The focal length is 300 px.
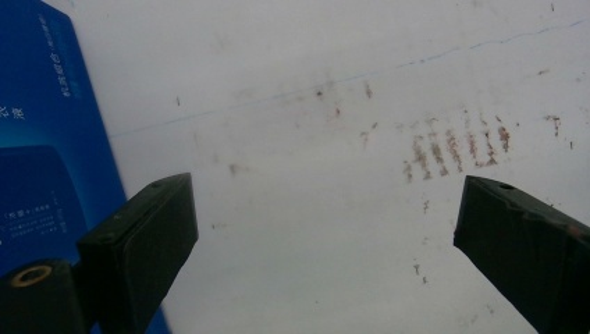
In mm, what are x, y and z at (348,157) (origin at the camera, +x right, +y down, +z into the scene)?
(36, -6, 202)

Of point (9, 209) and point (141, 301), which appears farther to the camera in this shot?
point (9, 209)

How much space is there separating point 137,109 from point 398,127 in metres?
0.176

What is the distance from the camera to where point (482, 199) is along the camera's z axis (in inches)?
3.28

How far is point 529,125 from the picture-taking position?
19.7cm

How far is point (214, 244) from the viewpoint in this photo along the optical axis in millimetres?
211

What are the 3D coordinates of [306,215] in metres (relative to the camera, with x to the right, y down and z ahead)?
(0.008, 0.032, 0.207)

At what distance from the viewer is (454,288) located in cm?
21.0

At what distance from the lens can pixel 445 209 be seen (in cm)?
20.4

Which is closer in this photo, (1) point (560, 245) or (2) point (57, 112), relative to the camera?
(1) point (560, 245)

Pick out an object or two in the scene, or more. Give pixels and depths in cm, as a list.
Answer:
- carton [42, 139]: 15.2 cm

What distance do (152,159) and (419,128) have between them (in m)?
0.182

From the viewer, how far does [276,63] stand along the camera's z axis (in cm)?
19.8

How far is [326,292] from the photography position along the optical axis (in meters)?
0.213

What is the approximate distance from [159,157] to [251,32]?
0.342 feet

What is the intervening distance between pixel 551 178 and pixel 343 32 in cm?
16.9

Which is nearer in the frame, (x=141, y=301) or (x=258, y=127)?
(x=141, y=301)

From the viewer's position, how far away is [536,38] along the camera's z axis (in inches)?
7.53
